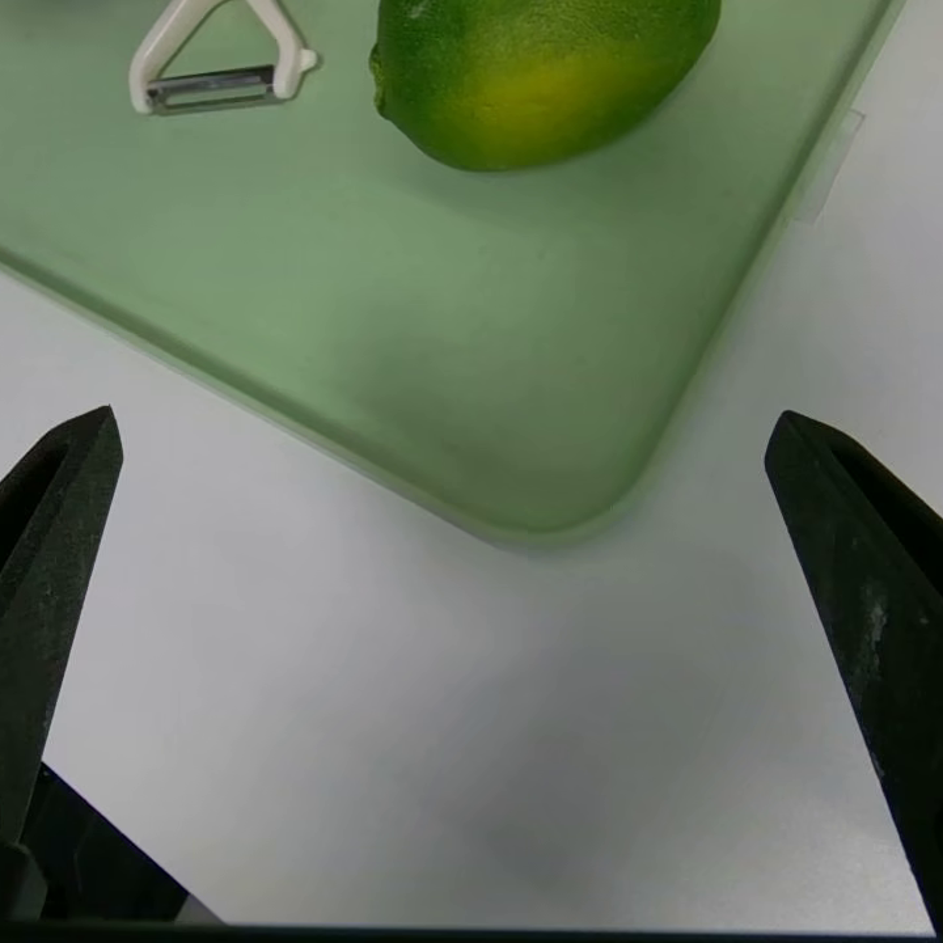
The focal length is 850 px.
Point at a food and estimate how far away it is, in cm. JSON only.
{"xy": [520, 80], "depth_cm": 19.5}
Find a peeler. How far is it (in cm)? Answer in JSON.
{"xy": [246, 87], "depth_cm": 28.5}
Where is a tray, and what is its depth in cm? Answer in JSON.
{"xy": [461, 318], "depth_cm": 24.9}
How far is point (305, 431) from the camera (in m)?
0.253
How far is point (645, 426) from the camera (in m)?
0.226
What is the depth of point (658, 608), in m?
0.221
